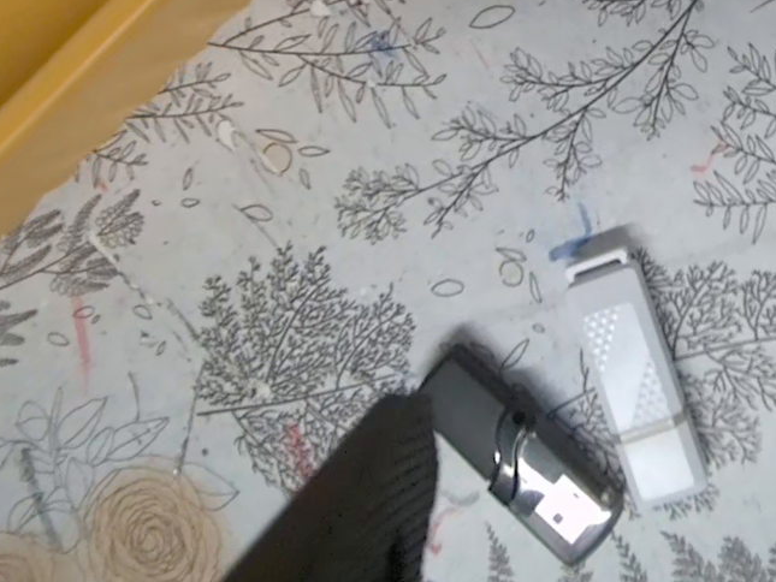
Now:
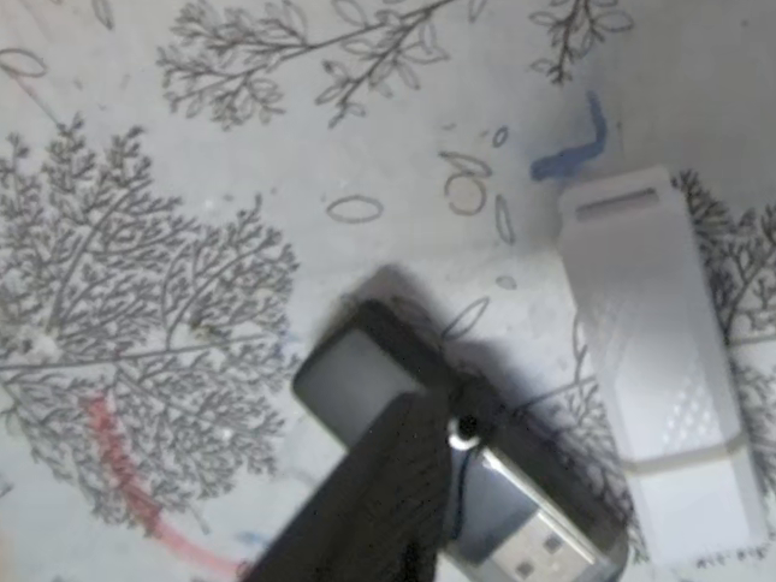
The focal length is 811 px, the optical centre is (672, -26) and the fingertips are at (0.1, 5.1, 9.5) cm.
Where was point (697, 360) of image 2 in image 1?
[650, 364]
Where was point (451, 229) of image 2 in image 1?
[504, 296]
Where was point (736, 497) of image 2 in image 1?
[683, 456]
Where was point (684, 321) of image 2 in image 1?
[640, 339]
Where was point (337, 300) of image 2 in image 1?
[436, 347]
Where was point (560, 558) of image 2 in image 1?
[579, 509]
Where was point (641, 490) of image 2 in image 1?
[629, 466]
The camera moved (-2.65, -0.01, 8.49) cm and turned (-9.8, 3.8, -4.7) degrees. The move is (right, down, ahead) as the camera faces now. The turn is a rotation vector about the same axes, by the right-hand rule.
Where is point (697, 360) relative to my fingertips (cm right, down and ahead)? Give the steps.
In image 1: (650, 364)
Lens distortion: small, but non-square pixels can throw off triangulation
Depth ≈ 11.0 cm
Right of the camera ≈ 0.3 cm
Down from the camera ≈ 4.9 cm
From the fingertips = (right, down, depth) − fingertips = (0.3, 4.9, 11.0) − (0.1, 5.1, 9.5) = (0.2, -0.2, 1.5) cm
If I closed now, would that point be between the fingertips? maybe
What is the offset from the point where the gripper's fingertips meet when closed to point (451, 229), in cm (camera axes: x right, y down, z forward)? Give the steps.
In image 1: (504, 296)
Lens distortion: small, but non-square pixels can throw off triangulation
Depth ≈ 11.8 cm
Right of the camera ≈ -3.2 cm
Down from the camera ≈ 3.5 cm
From the fingertips = (right, down, depth) − fingertips = (-3.2, 3.5, 11.8) − (0.1, 5.1, 9.5) = (-3.3, -1.6, 2.3) cm
If I closed now, would that point be between the fingertips? no
